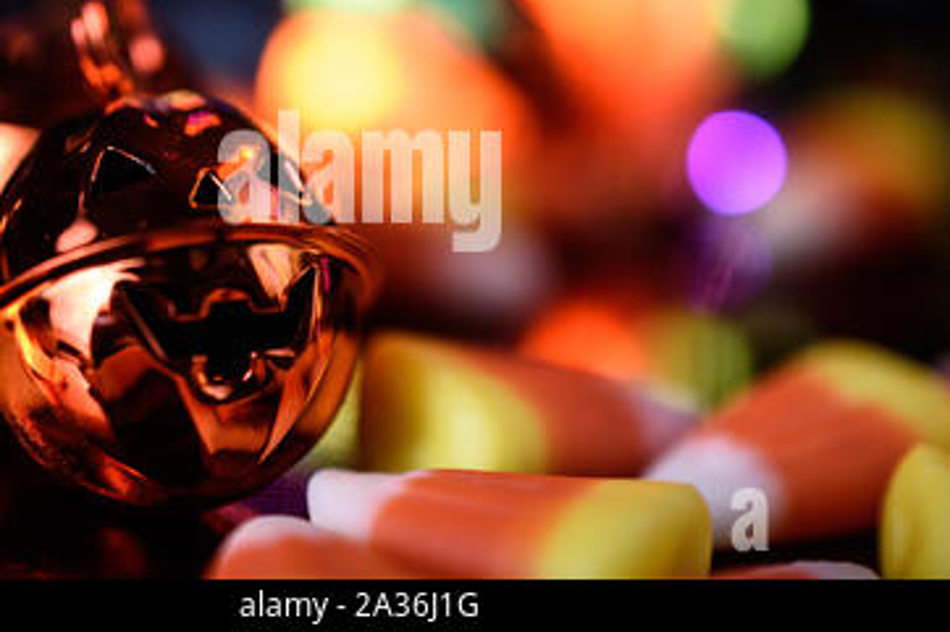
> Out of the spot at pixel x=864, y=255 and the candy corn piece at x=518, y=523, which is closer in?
The candy corn piece at x=518, y=523 is in front.
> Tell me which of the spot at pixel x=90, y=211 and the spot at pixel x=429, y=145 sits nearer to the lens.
The spot at pixel x=90, y=211 is nearer.
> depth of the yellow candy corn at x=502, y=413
Roughly 0.111 meters from the viewpoint.
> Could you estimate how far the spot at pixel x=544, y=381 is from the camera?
About 0.116 meters from the camera.
